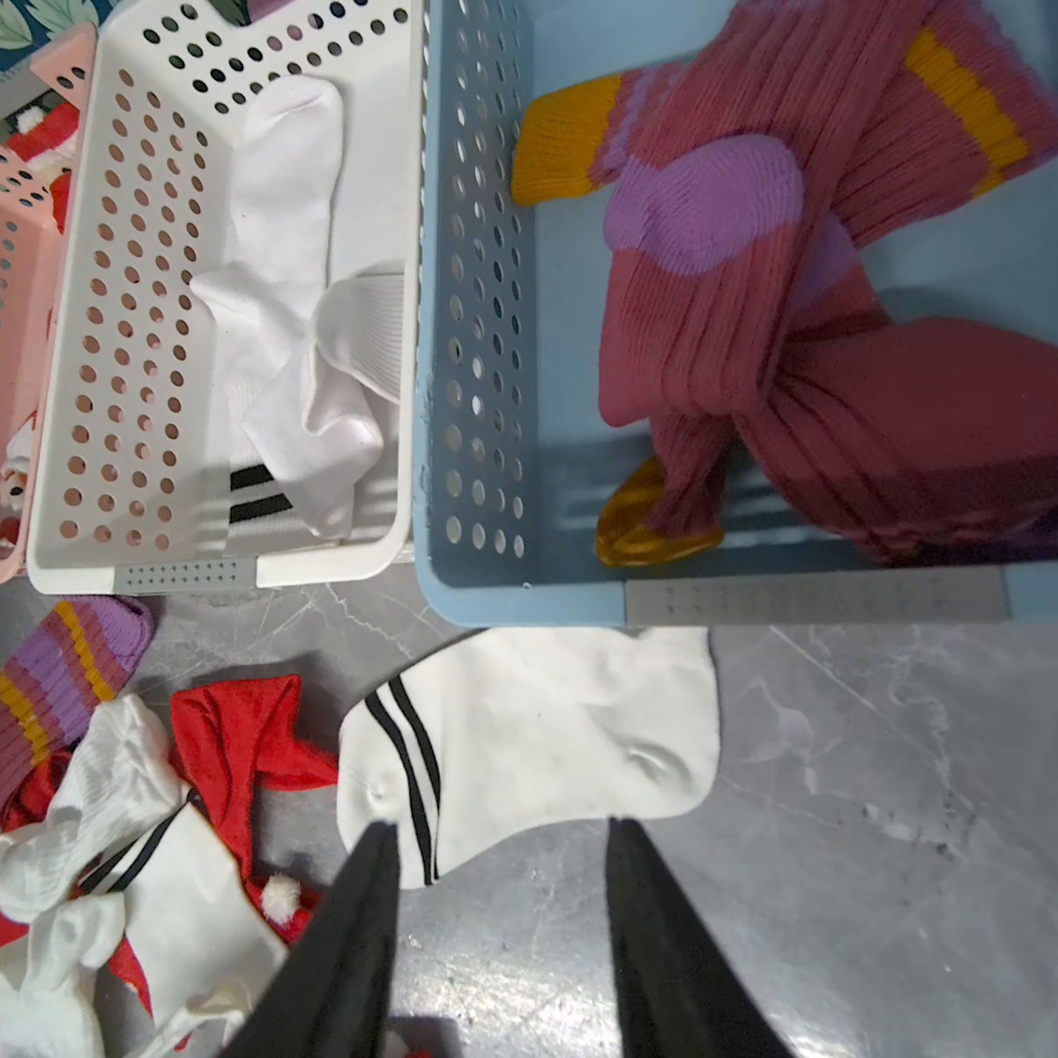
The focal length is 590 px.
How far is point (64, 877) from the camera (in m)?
0.300
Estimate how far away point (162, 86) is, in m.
0.348
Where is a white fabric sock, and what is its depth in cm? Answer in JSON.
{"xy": [542, 725], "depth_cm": 24.4}
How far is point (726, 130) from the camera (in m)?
0.193
